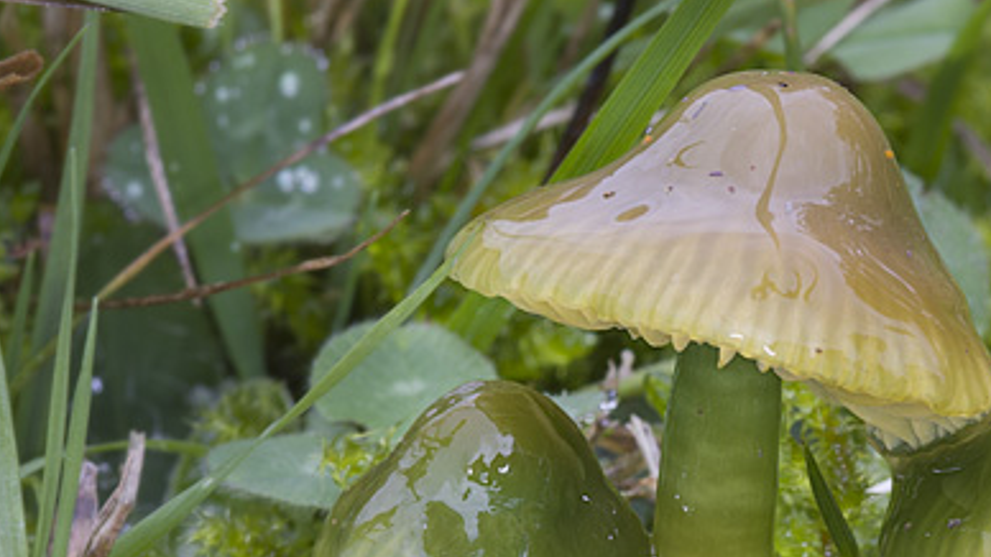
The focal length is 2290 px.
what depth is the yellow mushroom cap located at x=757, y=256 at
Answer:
4.0 inches
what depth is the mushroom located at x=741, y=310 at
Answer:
4.0 inches
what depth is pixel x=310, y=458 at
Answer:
5.5 inches
